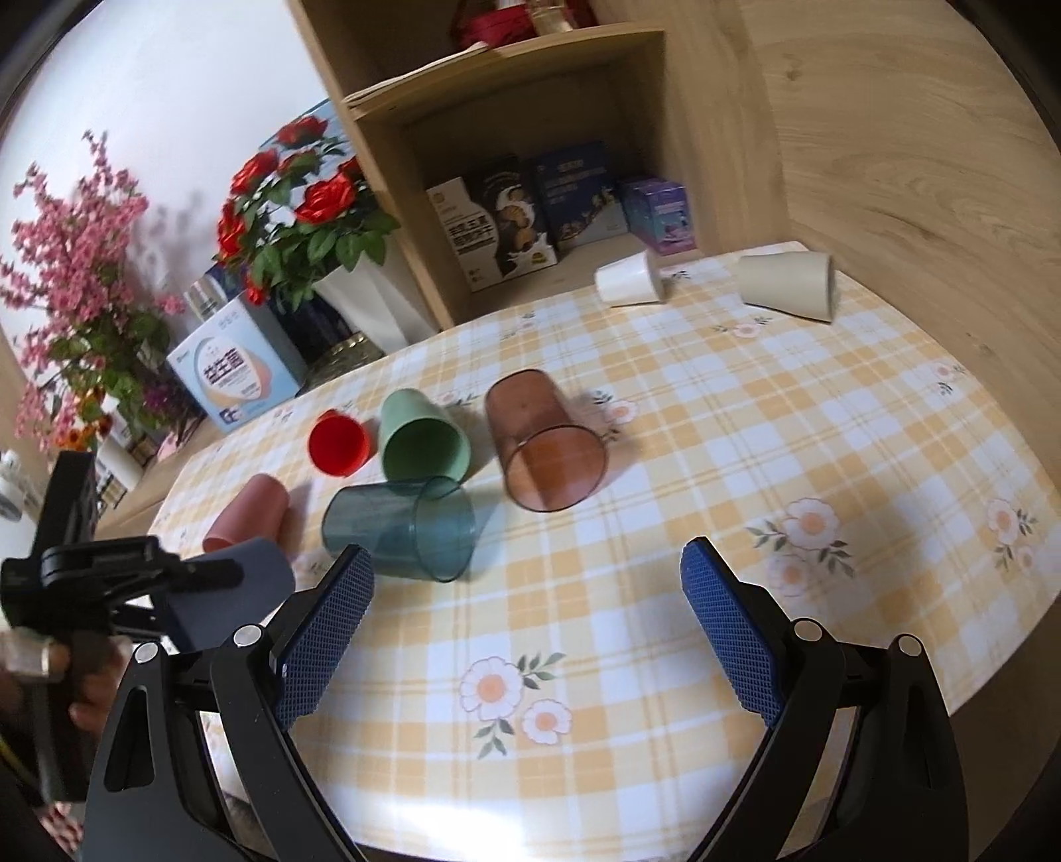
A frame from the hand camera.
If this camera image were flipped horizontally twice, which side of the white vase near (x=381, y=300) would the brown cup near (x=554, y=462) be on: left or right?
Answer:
right
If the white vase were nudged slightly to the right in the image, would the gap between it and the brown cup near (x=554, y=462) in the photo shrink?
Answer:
yes
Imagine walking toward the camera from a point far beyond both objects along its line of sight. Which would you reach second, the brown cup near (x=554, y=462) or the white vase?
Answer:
the brown cup
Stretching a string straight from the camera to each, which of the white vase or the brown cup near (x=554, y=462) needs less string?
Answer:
the brown cup
